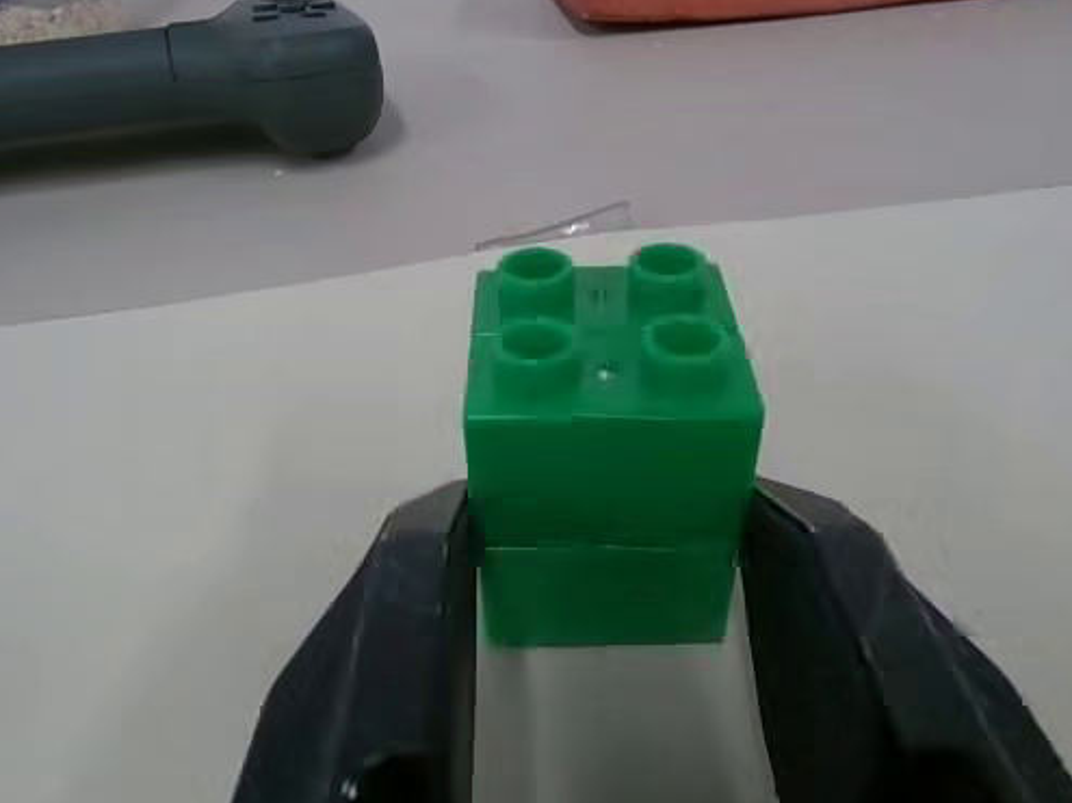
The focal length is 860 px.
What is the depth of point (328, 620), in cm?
7.8
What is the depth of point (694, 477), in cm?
9.1
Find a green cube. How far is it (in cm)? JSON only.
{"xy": [607, 446], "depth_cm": 8.9}
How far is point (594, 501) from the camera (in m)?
0.095
